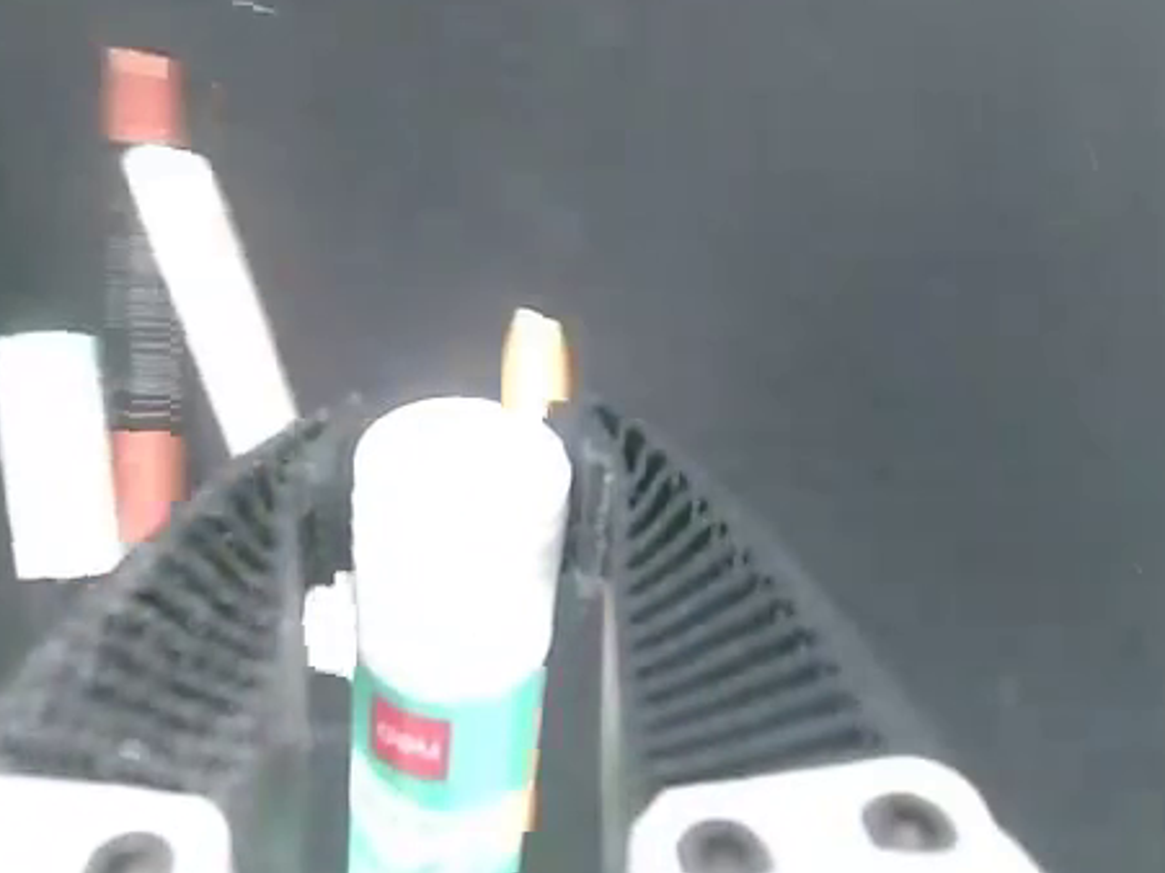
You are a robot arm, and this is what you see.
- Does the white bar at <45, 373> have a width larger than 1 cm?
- yes
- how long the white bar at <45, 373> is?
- 6.3 cm
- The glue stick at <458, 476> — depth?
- 11.5 cm
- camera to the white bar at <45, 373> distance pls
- 30.7 cm
